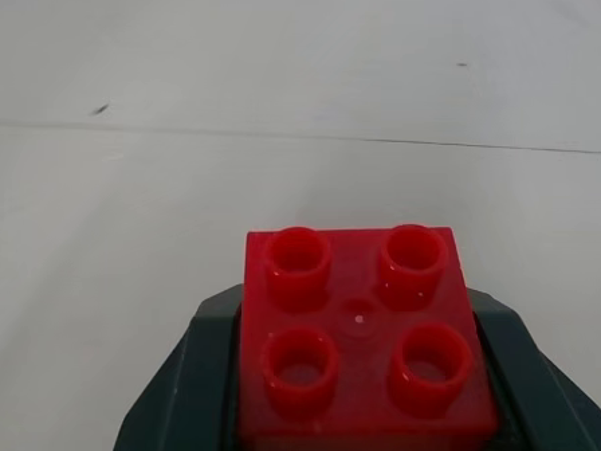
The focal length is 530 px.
Tell me the distance between the camera and the red block at pixel (366, 361). A rough figure will do.
Answer:
About 3 inches
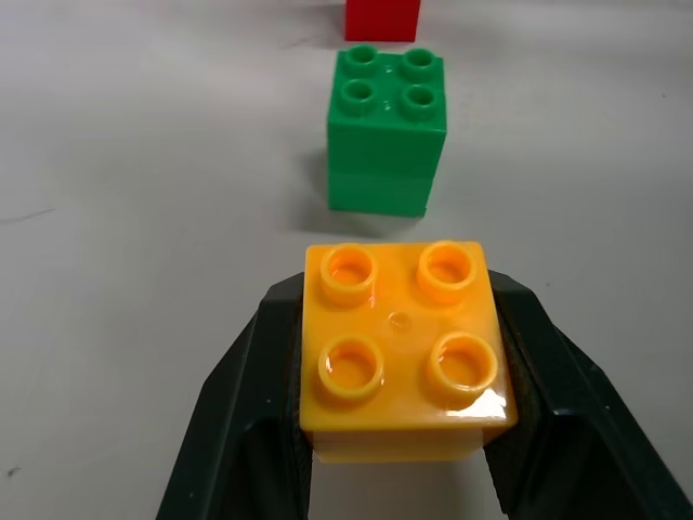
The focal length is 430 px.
Tell me the distance between the camera and the orange-yellow cube at pixel (403, 347). A rough figure will do.
Answer:
About 3 inches
